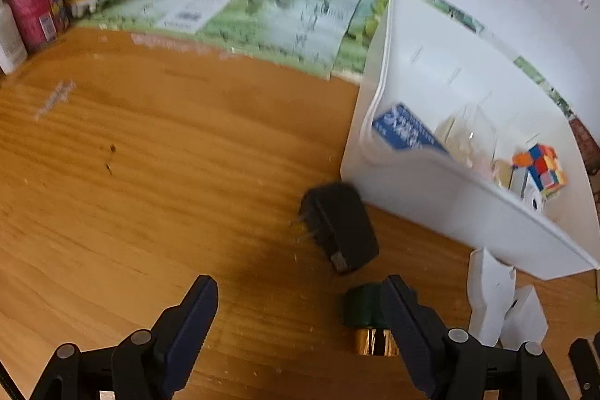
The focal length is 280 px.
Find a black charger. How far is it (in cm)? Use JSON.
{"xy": [339, 228], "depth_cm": 17.3}
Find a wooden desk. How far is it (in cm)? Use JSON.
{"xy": [111, 198], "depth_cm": 16.8}
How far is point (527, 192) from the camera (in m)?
0.222
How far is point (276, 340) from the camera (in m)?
0.160
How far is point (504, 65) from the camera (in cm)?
25.3
